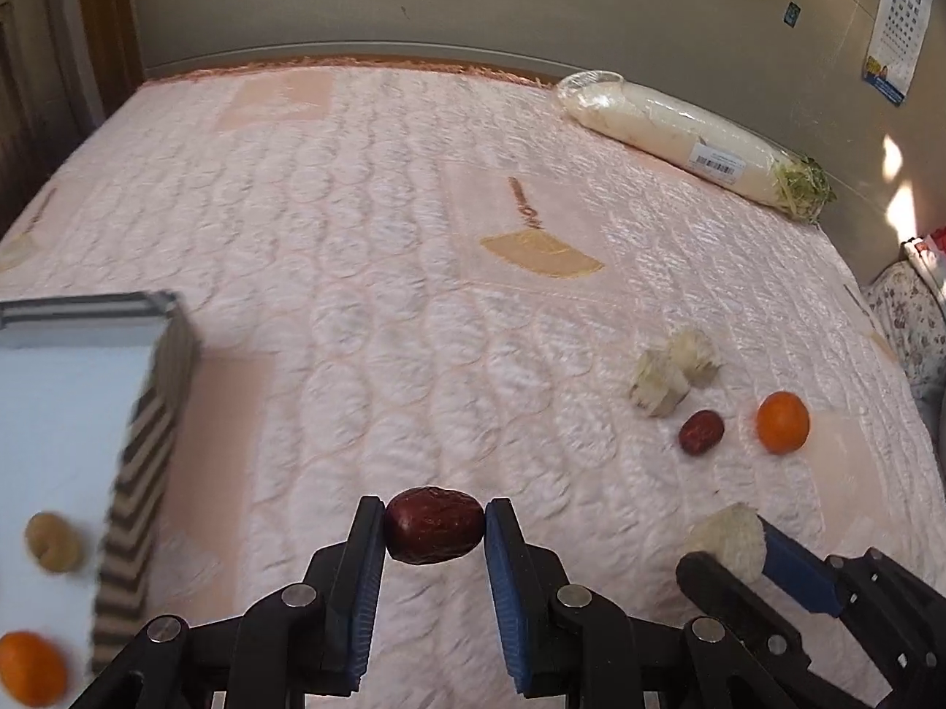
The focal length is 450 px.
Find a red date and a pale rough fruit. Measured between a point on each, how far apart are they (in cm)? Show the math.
Red date: pixel (428, 523), depth ≈ 11.0 cm
Pale rough fruit: pixel (732, 534), depth ≈ 12.7 cm
Offset across the image ≈ 10.6 cm
Depth offset = 12.7 − 11.0 = 1.7 cm
Straight-line distance = √(offset across the image² + depth offset²) = √(10.6² + 1.7²) = 10.7 cm
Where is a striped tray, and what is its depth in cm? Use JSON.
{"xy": [95, 366], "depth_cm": 17.6}
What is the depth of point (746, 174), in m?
0.317
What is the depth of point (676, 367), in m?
0.200
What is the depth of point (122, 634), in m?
0.110
